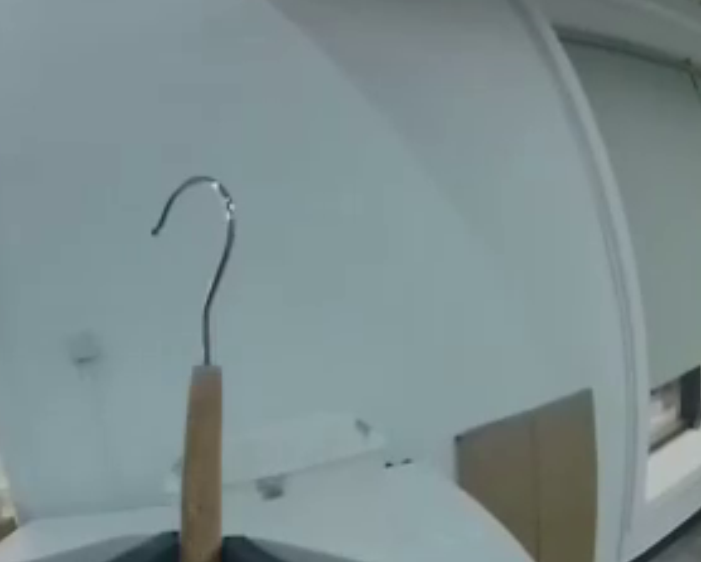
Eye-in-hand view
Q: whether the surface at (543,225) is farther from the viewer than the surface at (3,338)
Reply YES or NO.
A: YES.
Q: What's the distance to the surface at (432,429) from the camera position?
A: 1205 mm.
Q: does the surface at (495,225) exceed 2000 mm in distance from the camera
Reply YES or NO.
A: NO.
